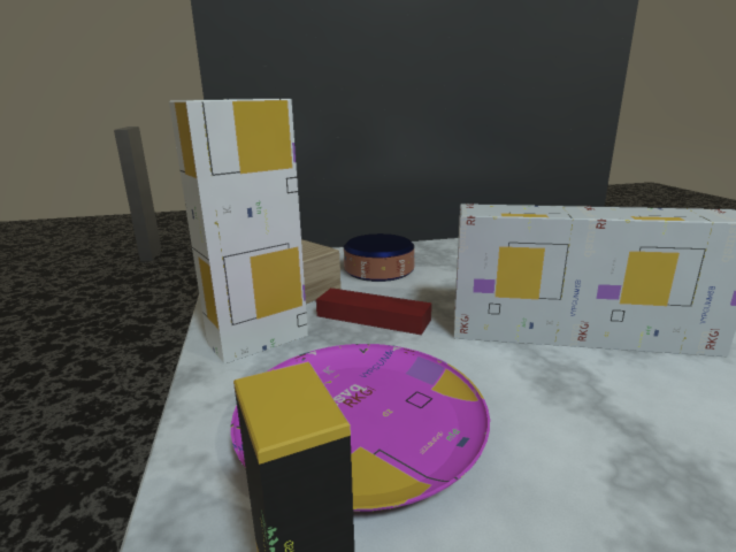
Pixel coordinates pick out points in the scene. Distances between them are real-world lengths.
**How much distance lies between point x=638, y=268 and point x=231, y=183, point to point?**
approx. 312 mm

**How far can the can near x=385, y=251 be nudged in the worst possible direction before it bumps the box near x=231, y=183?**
approx. 120 mm

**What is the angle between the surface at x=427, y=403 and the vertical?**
approx. 90 degrees

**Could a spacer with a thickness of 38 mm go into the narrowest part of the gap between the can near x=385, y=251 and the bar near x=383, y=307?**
yep

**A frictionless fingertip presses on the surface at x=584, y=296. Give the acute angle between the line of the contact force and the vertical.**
approx. 90 degrees

